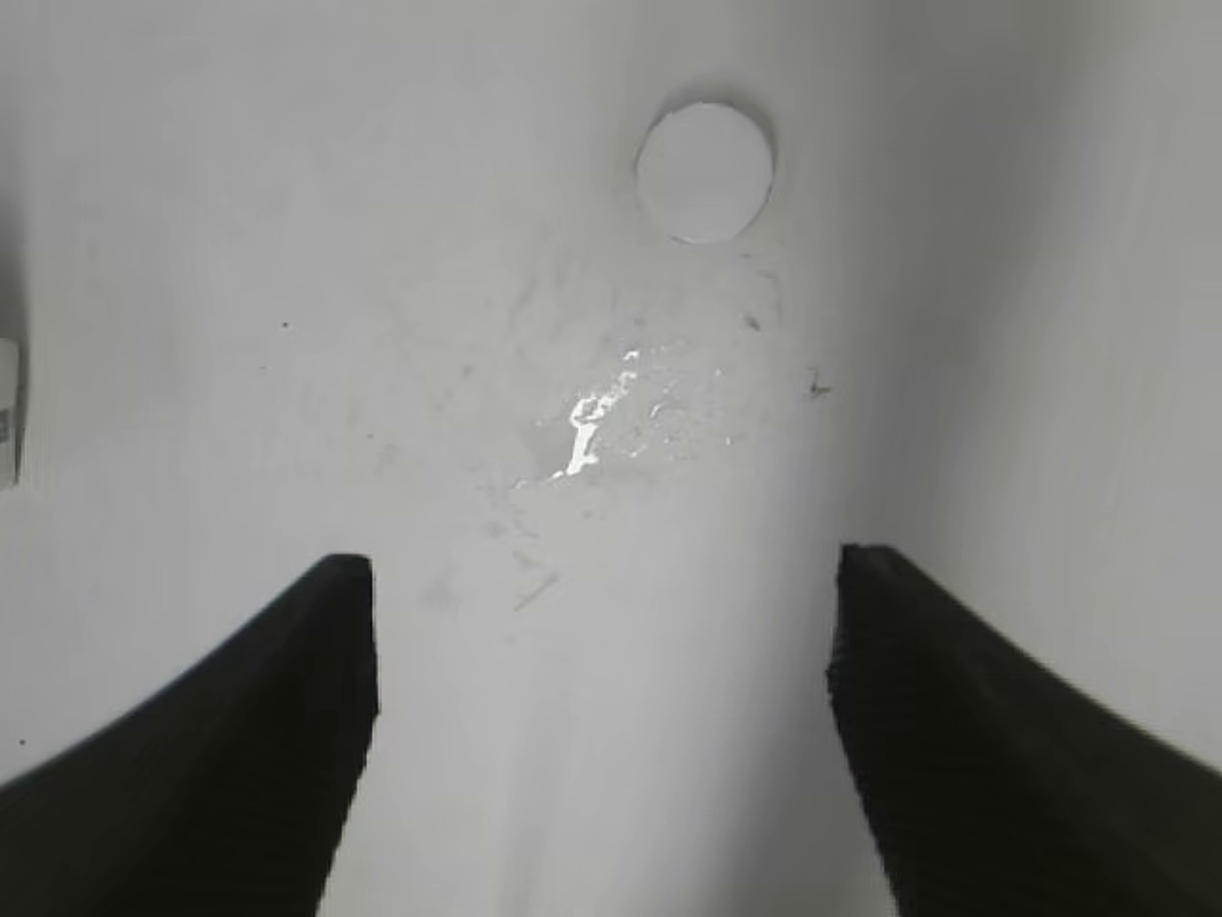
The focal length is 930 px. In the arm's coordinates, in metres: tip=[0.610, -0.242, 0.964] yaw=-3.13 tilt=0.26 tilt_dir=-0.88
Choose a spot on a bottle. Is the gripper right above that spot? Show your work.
Bottle: at (10, 409)
Spot straight below the gripper: (689, 377)
Gap right in the picture ≈ -0.229 m
Gap up in the picture ≈ -0.016 m
Picture right, in the arm's axes = (cos(yaw), sin(yaw)) = (cos(-3.13), sin(-3.13)) = (-1.000, -0.012)
Picture up, in the arm's axes = (-sin(yaw), cos(yaw)) = (0.012, -1.000)
Move = gap right × picture right + gap up × picture up = -0.229 × (-1.000, -0.012) + (-0.016) × (0.012, -1.000) = (0.229, 0.019) m
Target = tip + move = (0.610, -0.242) + (0.229, 0.019) = (0.839, -0.223) m
Length of the move = √(0.229² + 0.019²) = 0.230 m
Lined up (within 0.02 m)? 0.230 ≥ 0.02, so no
